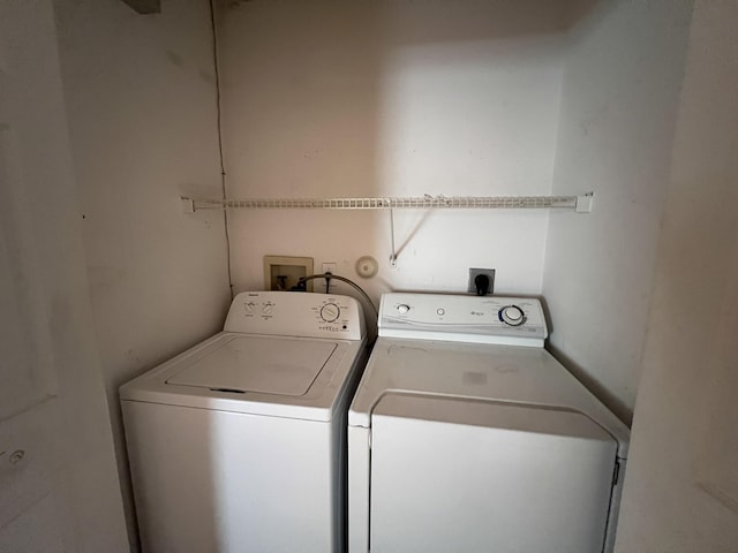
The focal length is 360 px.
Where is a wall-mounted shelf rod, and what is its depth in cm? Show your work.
Position in the image: (403, 203)
Edges: (185, 203), (593, 196)
Size in pixels = √((593 - 185)² + (203 - 196)²) = 408 px
True size ≈ 152.8 cm
Depth = focal length · true size / size in pixels = 360 · 152.8 / 408 = 134.8 cm
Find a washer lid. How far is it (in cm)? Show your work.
Position in the image: (257, 366)
Edges: (166, 379), (330, 356)
Size in pixels = √((330 - 166)² + (379 - 356)²) = 166 px
True size ≈ 54.7 cm
Depth = focal length · true size / size in pixels = 360 · 54.7 / 166 = 118.6 cm
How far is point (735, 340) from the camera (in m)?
0.596
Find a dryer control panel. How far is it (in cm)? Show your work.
Position in the image: (464, 318)
Edges: (379, 313), (544, 323)
Size in pixels = √((544 - 379)² + (323 - 313)²) = 165 px
True size ≈ 64.5 cm
Depth = focal length · true size / size in pixels = 360 · 64.5 / 165 = 140.7 cm
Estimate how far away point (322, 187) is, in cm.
157.6
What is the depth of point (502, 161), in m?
1.450
